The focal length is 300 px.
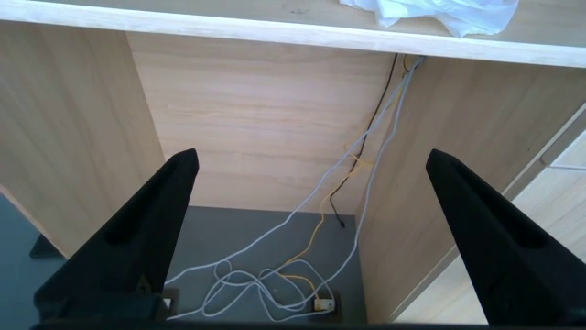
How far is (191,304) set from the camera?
1074 millimetres

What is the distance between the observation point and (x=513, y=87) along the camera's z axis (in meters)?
0.480

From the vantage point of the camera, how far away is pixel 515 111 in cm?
47.0

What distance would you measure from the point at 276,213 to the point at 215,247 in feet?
0.922

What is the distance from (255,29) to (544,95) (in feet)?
1.346

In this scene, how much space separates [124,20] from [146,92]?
2.519 feet

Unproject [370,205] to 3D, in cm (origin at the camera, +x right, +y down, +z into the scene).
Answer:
(27.2, 12.1, 112.1)

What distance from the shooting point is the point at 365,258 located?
1.140 m

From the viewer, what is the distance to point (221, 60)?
33.28 inches

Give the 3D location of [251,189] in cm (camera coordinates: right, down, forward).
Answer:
(-17.3, 6.8, 123.3)

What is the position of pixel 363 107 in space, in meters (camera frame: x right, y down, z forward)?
(0.209, -0.196, 0.943)

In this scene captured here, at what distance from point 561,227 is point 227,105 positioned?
0.824 meters

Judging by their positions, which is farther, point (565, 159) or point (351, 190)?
point (351, 190)

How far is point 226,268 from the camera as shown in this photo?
3.804ft

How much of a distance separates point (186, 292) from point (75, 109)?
0.728m

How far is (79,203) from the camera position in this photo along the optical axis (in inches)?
26.14

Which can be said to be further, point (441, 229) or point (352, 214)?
point (352, 214)

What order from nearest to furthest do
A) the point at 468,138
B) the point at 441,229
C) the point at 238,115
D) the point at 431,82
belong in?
the point at 468,138
the point at 441,229
the point at 431,82
the point at 238,115

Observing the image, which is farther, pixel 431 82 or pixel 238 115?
pixel 238 115

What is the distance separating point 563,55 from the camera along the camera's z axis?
0.254 meters

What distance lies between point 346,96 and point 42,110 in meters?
0.713

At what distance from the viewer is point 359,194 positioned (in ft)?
4.045

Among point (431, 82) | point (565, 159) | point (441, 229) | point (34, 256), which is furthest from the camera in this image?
point (34, 256)
